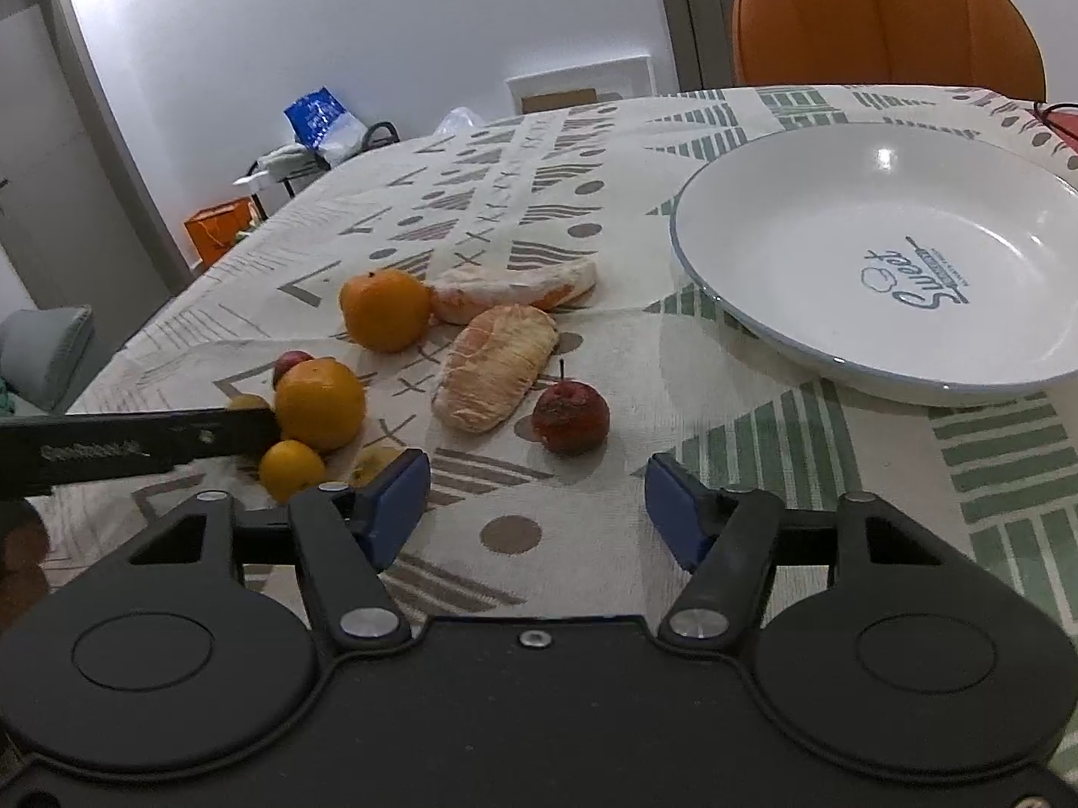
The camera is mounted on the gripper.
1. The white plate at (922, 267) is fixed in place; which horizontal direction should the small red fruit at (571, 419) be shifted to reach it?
Right.
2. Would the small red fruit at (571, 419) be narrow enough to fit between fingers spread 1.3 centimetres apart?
No.
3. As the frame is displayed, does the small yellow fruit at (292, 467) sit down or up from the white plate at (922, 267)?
Down.
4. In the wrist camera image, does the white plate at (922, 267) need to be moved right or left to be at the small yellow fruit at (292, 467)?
Left.
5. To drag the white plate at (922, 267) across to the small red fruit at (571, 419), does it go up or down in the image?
Down.
